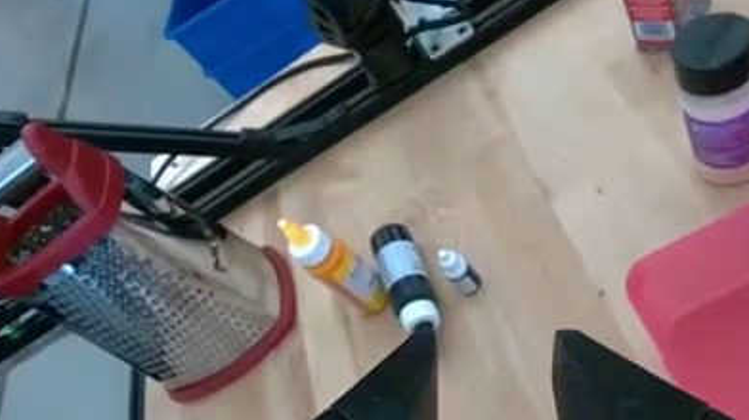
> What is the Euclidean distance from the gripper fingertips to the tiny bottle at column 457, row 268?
0.337 m.
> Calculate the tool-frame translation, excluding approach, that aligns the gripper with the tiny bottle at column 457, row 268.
0.007 m right / 0.114 m down.
